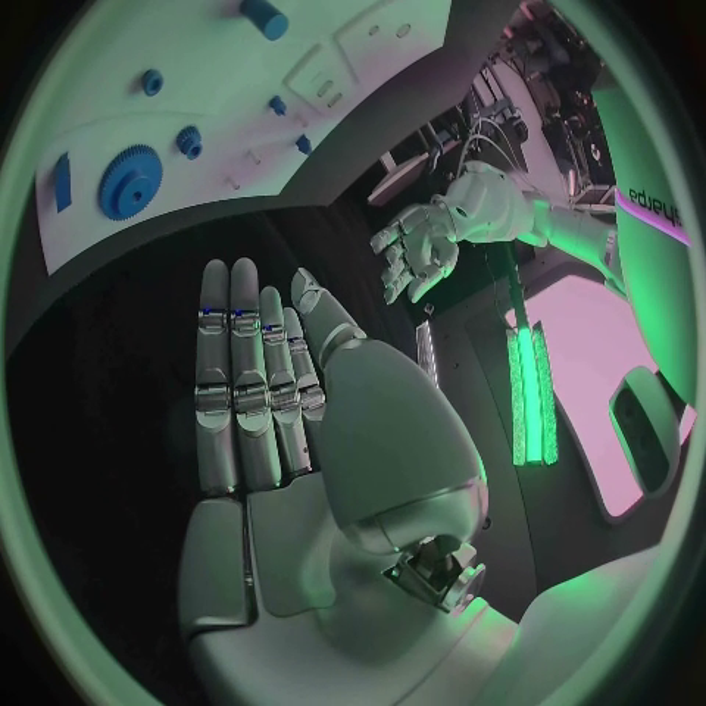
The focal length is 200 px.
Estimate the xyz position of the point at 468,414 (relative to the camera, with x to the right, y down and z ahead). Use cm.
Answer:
(105.5, 43.0, 151.1)

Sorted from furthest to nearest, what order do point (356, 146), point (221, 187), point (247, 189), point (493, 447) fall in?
1. point (493, 447)
2. point (356, 146)
3. point (247, 189)
4. point (221, 187)

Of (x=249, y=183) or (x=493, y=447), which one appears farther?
(x=493, y=447)

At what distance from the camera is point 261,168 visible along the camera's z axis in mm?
234

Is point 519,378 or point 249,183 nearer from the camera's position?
point 249,183

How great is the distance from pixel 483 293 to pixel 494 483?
2275 mm

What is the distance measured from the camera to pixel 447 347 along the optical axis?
7.317 feet

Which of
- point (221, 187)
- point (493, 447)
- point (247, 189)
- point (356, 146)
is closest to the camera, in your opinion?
point (221, 187)

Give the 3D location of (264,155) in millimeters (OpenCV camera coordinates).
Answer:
(-117, -223, 212)

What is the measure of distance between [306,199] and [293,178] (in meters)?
0.168

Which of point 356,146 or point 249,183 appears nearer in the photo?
point 249,183

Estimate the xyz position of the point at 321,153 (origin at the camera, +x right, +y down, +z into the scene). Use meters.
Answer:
(-0.053, -0.325, 0.326)

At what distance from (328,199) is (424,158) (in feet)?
3.676

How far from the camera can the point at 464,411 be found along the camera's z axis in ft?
5.109

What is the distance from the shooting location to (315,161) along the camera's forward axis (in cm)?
33.8

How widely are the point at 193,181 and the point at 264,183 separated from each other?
0.489 ft

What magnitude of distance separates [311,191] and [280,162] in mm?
244

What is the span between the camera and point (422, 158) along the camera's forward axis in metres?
1.169

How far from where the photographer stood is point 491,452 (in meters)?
1.189

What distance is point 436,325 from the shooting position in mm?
2711

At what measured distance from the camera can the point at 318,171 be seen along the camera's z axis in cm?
39.2

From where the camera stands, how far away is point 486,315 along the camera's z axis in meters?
2.170

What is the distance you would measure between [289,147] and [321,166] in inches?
6.72
